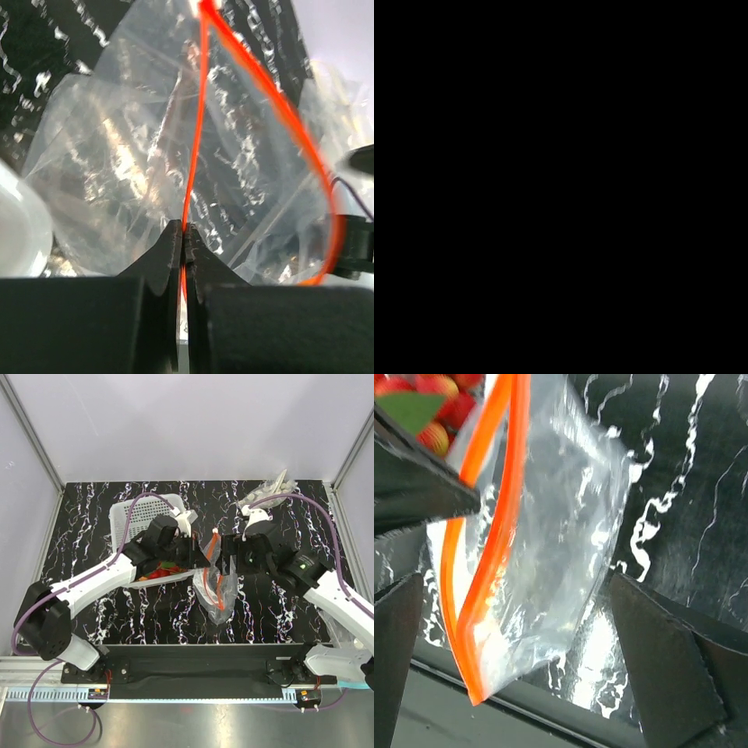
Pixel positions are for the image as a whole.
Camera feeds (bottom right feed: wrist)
<question>how far is the green leaf at (x=412, y=408) off the gripper centerline, left or right? I need it in m. No need to be exact. Tell me briefly.</question>
<answer>0.09 meters to the left.</answer>
<question>Fingertips to the bag at (x=571, y=523): how far? I need it in m. No need to be exact. Tell me briefly.</question>
<answer>About 0.24 meters from the bag at (x=571, y=523).</answer>
<question>Along the tool's pointing axis, how far past the tip is the green leaf at (x=412, y=408)? I need it in m. No need to be exact. Tell me briefly.</question>
<answer>Close to 0.18 meters.</answer>
